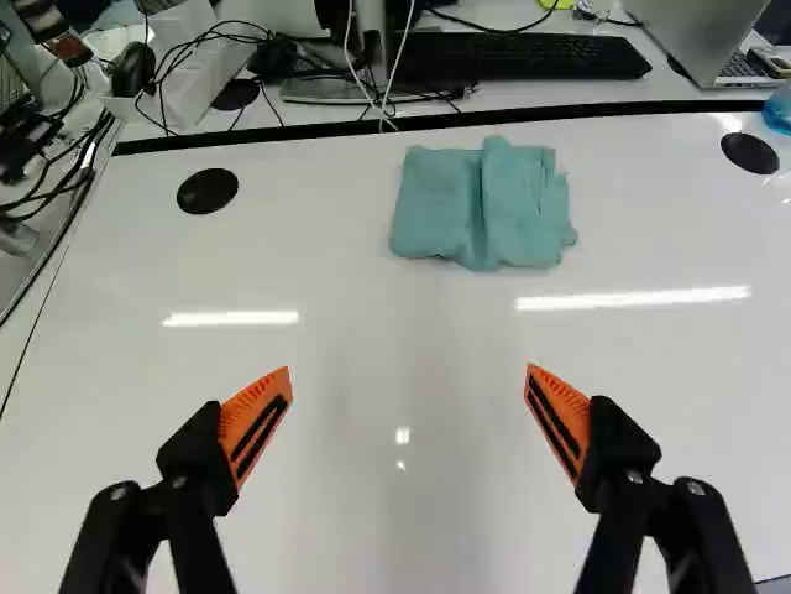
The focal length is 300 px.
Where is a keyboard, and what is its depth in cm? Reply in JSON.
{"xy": [435, 58], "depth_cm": 48.4}
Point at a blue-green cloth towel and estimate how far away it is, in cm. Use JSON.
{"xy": [485, 209], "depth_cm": 37.4}
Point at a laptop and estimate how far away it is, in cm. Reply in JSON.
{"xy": [701, 34], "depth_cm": 45.7}
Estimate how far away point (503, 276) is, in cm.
36.1
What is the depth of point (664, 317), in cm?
33.3
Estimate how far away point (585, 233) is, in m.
0.383
